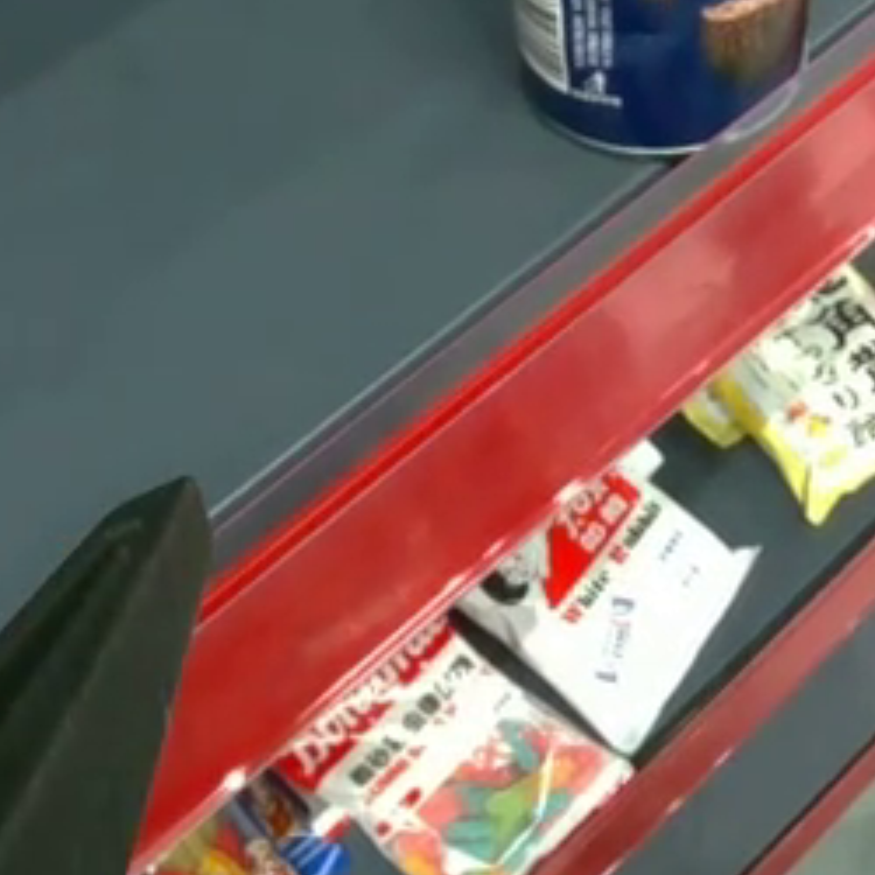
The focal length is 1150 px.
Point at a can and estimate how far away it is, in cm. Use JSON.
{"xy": [656, 8], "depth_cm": 22.0}
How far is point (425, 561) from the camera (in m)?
0.24
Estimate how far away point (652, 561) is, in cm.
64.9
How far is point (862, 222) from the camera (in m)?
0.28
